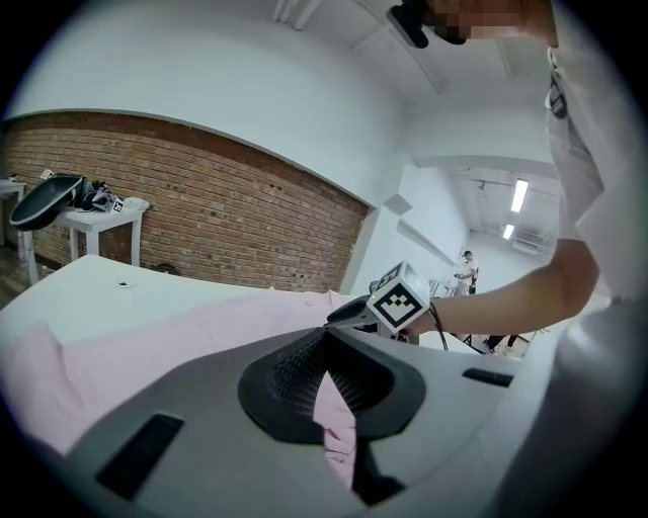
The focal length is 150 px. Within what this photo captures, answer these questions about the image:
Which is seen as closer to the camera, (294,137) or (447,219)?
(294,137)

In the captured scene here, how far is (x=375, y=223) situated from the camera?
167.1cm

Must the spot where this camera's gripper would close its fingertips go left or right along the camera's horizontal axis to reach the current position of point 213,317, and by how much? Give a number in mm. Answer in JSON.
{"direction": "left", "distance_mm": 220}

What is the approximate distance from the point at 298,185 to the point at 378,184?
0.905 metres

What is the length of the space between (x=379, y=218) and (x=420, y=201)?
45.24 inches

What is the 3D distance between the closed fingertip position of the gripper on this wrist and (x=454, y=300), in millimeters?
220

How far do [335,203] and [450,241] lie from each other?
3806mm

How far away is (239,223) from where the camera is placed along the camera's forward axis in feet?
3.708

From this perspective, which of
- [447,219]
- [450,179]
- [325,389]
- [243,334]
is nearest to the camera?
[325,389]

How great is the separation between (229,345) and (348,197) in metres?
1.639

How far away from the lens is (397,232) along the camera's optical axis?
222.2 centimetres

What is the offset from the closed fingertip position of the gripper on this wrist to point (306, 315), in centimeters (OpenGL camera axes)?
(-5.2, -9.6, -24.7)

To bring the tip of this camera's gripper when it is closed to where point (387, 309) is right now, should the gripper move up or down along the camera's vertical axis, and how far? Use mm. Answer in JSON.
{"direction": "down", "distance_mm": 23}

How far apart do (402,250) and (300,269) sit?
183.7 centimetres

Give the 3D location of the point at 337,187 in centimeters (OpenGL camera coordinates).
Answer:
(13.8, 68.1, -148.3)

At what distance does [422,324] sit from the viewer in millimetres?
211

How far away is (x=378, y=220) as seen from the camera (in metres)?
1.655

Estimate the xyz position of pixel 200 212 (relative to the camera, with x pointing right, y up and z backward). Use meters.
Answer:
(-0.928, 0.312, -0.951)

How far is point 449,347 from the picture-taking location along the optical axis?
0.395 meters

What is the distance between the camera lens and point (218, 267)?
1133 mm

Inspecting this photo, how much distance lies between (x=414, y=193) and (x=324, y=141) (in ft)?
3.972

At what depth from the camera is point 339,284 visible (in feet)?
6.285

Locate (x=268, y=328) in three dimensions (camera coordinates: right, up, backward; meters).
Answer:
(-0.107, -0.144, -0.270)

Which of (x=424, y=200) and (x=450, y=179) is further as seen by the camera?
(x=450, y=179)

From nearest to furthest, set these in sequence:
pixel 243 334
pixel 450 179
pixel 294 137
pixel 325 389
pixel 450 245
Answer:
1. pixel 325 389
2. pixel 243 334
3. pixel 294 137
4. pixel 450 179
5. pixel 450 245

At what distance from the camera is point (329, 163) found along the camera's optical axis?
122.5cm

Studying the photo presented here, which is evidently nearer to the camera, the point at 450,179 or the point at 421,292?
the point at 421,292
